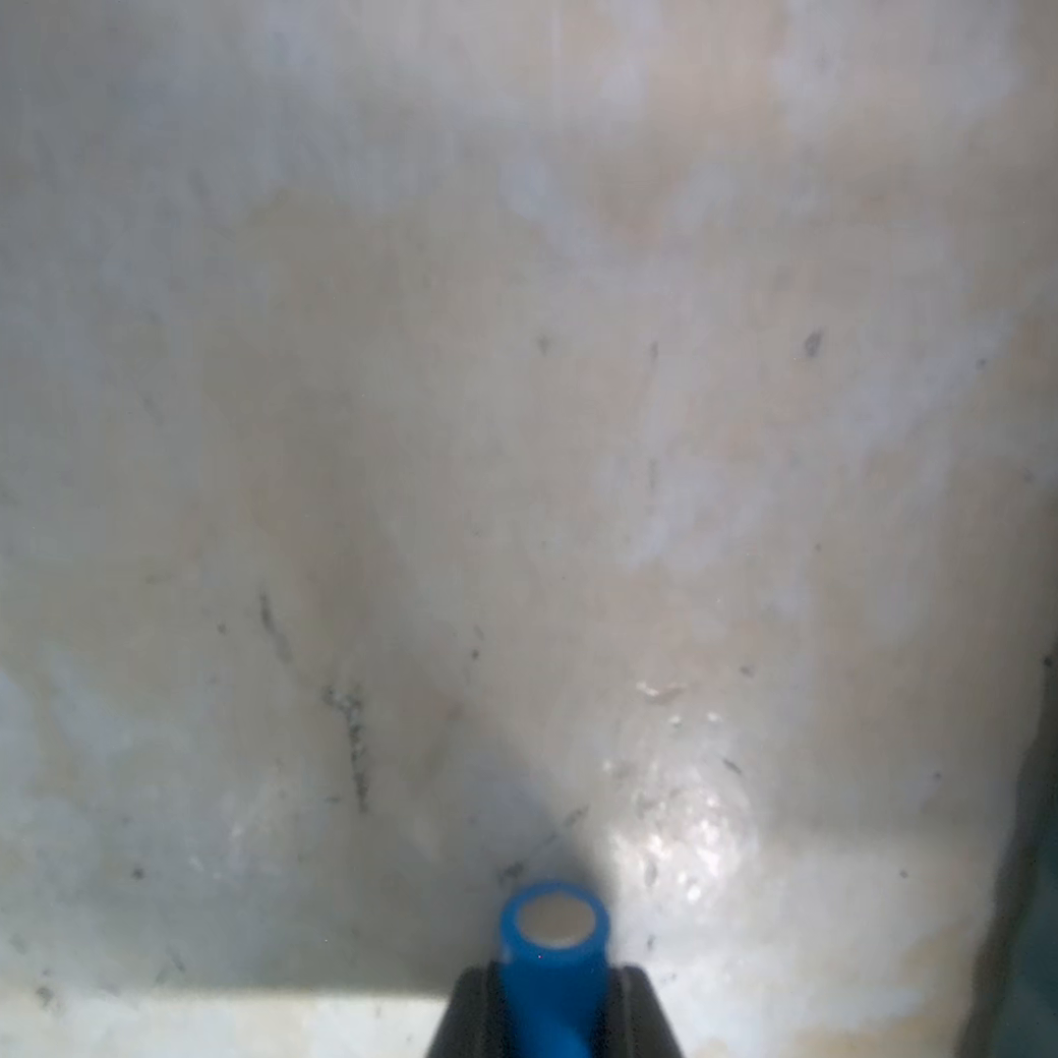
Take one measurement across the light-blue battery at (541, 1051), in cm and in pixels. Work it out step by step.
True size ~ 1.1 cm
Edge pixels: (509, 1051), (594, 1051)
Size in the image = 594 - 509 = 85 px
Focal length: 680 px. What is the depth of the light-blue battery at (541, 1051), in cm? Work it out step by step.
Depth = focal length * true size / size in the image = 680 * 1.1 / 85 = 8.8 cm
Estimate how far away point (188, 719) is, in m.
0.084
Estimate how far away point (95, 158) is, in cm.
6.7
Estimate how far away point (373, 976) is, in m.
0.097
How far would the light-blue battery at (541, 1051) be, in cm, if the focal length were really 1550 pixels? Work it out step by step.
Depth = focal length * true size / size in the image = 1550 * 1.1 / 85 = 20.1 cm
